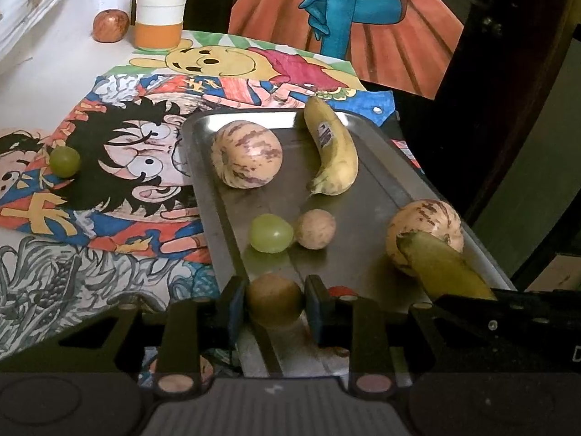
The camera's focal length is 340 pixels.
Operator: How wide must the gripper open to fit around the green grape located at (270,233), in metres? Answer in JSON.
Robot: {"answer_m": 0.029}
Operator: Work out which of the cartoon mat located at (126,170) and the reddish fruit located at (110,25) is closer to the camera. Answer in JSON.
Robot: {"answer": "cartoon mat"}
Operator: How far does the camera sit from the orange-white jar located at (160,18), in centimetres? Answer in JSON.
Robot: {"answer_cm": 44.9}
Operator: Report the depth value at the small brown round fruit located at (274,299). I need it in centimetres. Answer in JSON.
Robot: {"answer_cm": 13.7}
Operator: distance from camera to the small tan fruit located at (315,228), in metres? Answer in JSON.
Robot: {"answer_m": 0.210}
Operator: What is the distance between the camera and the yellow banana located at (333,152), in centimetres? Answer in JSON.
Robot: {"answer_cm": 27.0}
